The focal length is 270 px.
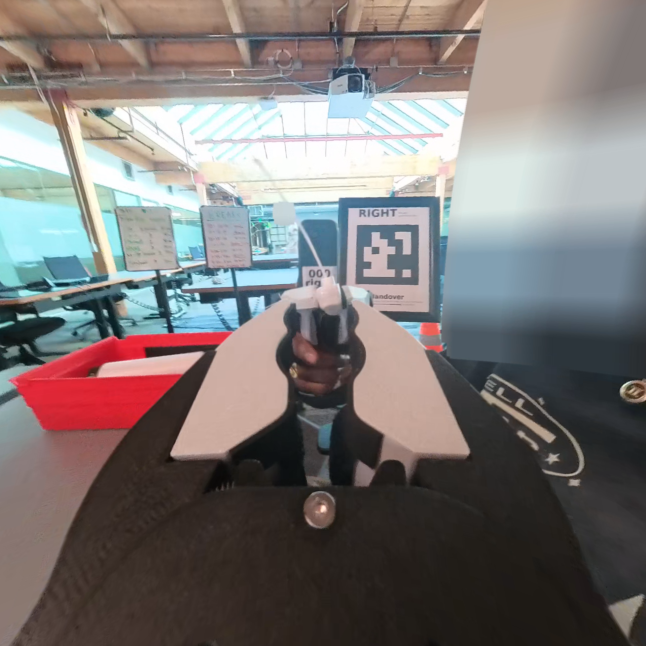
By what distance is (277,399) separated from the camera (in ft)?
0.248

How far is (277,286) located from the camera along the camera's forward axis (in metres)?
1.816

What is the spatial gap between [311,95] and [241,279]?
3092mm

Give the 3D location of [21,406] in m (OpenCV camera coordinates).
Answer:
(-0.603, 0.168, 0.542)

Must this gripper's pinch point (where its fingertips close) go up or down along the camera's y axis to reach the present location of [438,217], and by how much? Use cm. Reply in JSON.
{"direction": "up", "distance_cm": 24.9}

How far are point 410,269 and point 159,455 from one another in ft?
2.174

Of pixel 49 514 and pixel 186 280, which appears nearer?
pixel 49 514

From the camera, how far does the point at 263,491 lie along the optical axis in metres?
0.052

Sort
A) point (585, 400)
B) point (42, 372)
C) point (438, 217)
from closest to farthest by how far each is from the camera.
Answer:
1. point (585, 400)
2. point (42, 372)
3. point (438, 217)

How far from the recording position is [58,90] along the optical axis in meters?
3.470

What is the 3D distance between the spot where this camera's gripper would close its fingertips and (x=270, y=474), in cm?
29.1

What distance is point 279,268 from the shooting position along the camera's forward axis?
2.960 meters

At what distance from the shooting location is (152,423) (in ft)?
0.227

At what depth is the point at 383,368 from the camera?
0.281 feet

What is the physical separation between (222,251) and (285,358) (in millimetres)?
1564

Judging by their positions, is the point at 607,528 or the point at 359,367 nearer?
the point at 359,367

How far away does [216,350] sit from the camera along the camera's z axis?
0.095m

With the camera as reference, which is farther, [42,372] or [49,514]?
[42,372]

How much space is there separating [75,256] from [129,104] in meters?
2.141

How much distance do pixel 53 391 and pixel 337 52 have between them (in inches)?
181.64

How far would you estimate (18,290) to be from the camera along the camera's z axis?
212.5cm

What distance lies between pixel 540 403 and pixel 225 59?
16.154ft

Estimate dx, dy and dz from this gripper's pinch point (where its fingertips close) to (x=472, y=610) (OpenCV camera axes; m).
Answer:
(0.022, 0.051, -0.105)

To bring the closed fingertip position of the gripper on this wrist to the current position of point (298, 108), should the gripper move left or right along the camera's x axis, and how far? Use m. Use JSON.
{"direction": "left", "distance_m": 0.416}

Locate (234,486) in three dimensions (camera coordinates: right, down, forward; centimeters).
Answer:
(-1.9, 3.6, 5.9)

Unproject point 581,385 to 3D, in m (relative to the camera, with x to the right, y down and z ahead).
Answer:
(0.215, 0.052, 0.225)

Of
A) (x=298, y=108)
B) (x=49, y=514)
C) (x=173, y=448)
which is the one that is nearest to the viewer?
(x=173, y=448)
